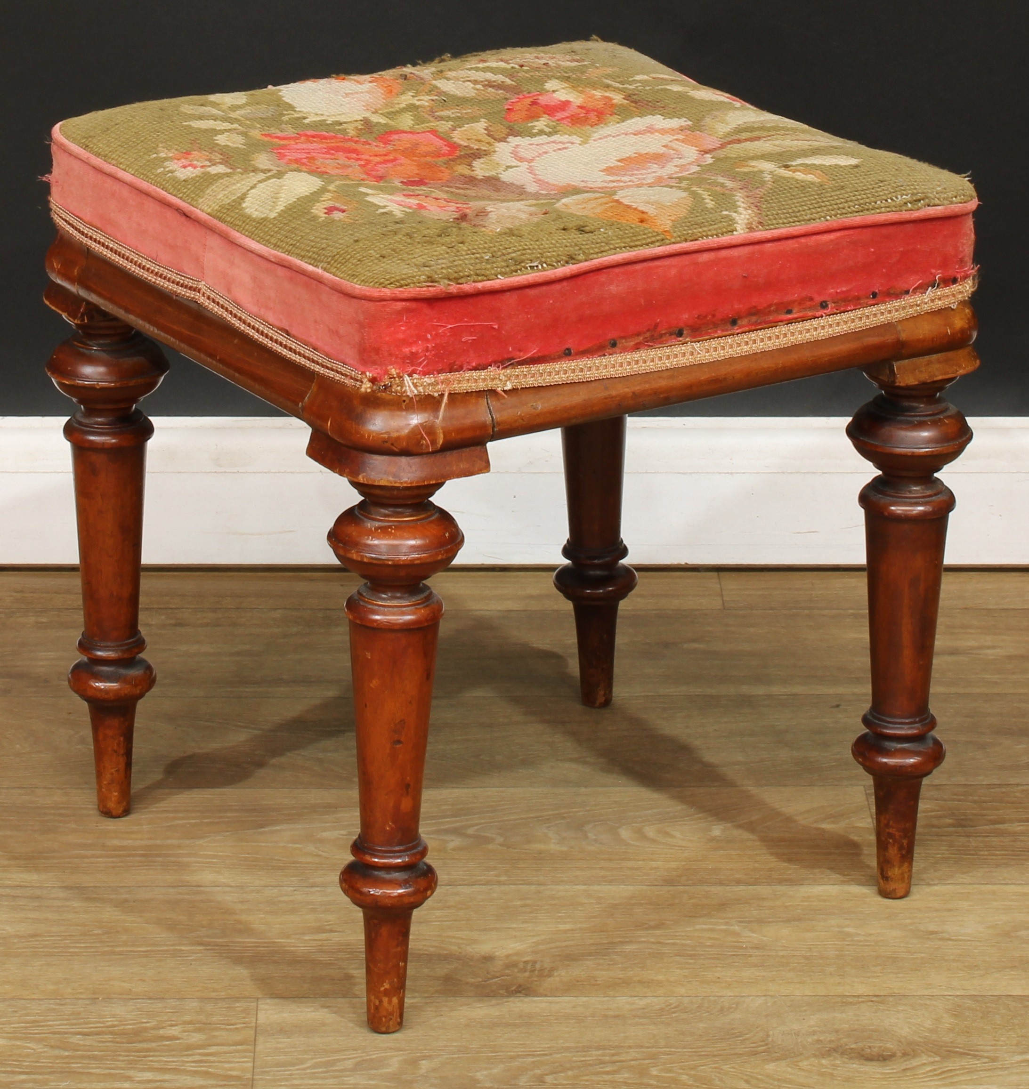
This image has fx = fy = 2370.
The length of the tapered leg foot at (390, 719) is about 1 foot.
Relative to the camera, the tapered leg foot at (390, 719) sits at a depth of 4 feet.
